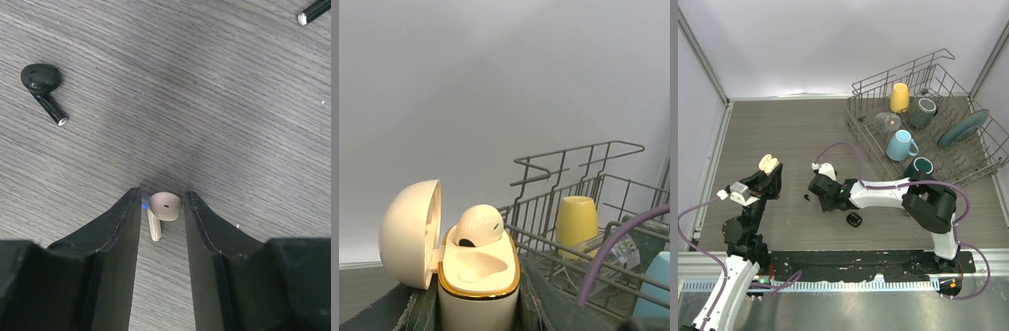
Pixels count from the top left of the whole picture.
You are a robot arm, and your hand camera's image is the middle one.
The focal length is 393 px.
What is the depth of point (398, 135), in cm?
67.0
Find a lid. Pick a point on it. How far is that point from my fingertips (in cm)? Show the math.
Where the fingertips would meet: pixel (477, 263), depth ≈ 14.9 cm
Lid: pixel (409, 233), depth ≈ 9.9 cm
Ahead = object depth - fingertip depth = 9.9 - 14.9 = -5.0 cm
Right of the fingertips ≈ -1.6 cm
Down from the fingertips ≈ -1.4 cm
Total distance = √(ahead² + right² + down²) = √((-5.0)² + (-1.6)² + (-1.4)²) = 5.4 cm
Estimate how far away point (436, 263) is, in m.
0.114
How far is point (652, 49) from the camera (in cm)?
84.0
